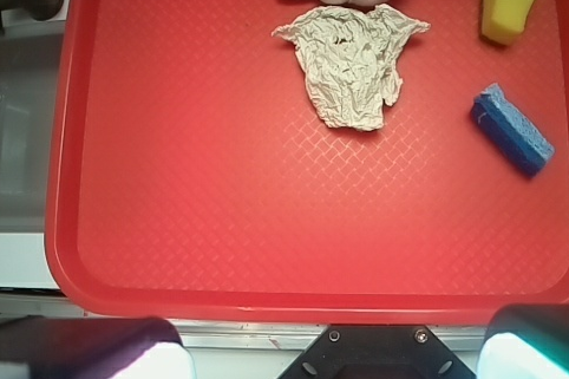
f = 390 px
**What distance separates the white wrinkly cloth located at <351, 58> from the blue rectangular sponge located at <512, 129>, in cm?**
12.9

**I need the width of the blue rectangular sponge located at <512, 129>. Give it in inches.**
1.2

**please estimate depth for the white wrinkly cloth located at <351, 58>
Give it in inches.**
11.5

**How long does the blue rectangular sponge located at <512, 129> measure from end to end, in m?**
0.071

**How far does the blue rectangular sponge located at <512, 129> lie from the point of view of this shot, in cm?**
27.5

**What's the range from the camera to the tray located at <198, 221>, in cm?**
29.5

